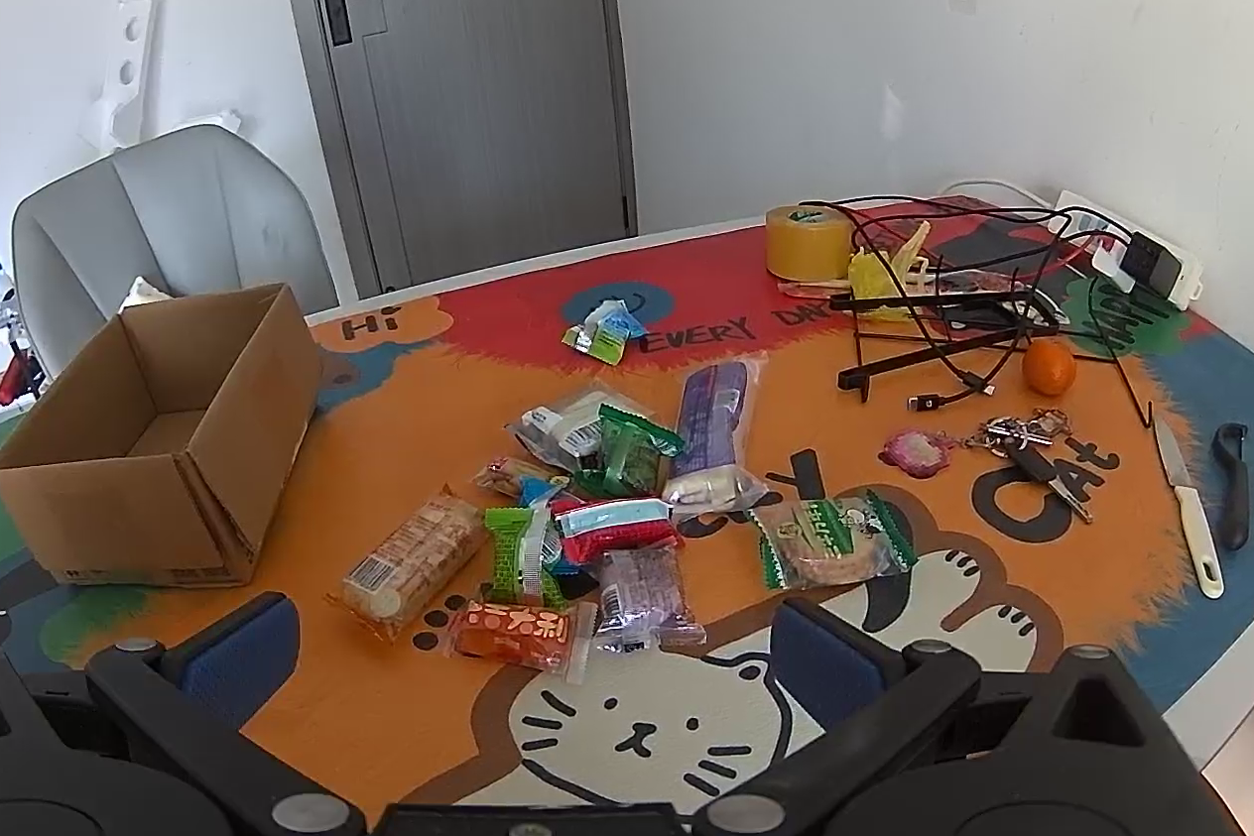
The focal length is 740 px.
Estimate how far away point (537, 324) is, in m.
0.583
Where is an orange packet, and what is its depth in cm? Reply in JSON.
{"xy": [520, 632], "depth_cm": 30.8}
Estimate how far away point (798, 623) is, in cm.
11.4
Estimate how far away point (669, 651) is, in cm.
31.7
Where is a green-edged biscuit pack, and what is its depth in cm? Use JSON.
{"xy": [827, 542], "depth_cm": 32.7}
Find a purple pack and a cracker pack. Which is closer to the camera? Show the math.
Purple pack: at (718, 404), depth ~ 40.8 cm
Cracker pack: at (411, 562), depth ~ 35.3 cm
Comparison: 35.3 < 40.8
Closer: cracker pack
